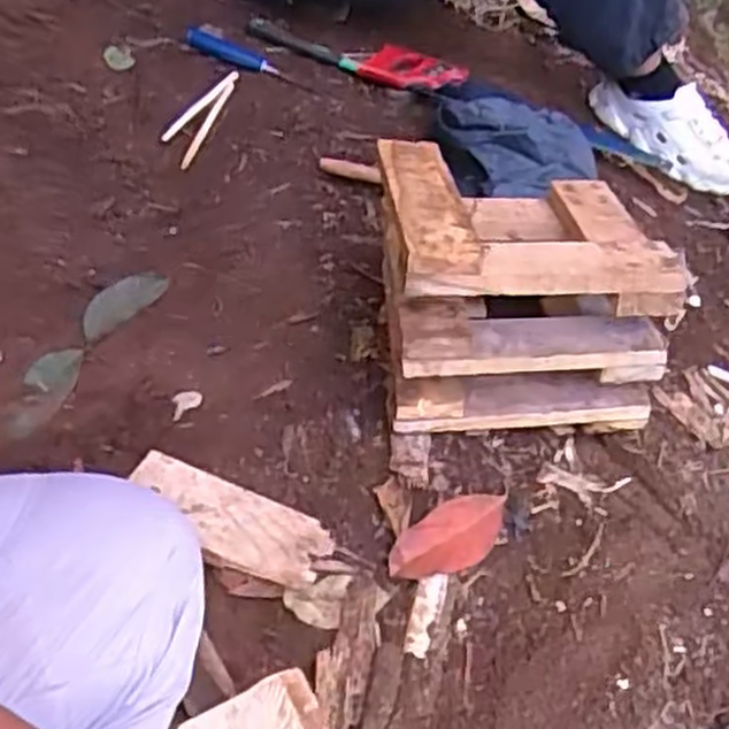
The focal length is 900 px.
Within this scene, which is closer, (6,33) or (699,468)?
(699,468)

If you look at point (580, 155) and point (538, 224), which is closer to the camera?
point (538, 224)

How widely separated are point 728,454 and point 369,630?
1.378 feet

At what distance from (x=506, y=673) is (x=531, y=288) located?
30.4 centimetres

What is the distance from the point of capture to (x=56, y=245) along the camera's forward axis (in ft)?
3.053

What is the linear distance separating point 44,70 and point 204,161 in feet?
0.715

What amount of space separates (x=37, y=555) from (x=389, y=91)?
3.011 ft

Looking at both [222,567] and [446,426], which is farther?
[446,426]

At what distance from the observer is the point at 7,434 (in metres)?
0.781

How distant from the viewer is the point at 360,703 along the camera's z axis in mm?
648

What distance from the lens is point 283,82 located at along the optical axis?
125.9 centimetres

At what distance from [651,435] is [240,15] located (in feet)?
2.900

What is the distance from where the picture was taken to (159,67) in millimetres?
1212

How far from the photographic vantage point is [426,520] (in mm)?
745

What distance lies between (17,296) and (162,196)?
0.228 metres

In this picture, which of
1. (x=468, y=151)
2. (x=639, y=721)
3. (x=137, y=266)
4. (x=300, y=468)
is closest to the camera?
(x=639, y=721)

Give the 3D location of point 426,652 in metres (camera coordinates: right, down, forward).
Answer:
(0.047, 0.220, 0.679)

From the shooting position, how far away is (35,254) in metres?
0.910

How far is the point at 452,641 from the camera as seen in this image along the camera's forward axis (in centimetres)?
69.0

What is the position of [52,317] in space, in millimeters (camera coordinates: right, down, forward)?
(-287, -43, 873)

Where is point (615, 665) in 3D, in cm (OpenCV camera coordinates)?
(19.7, 23.6, 68.2)

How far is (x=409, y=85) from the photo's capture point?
1246 millimetres

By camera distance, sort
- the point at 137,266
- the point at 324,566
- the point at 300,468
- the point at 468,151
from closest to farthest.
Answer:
the point at 324,566 < the point at 300,468 < the point at 137,266 < the point at 468,151
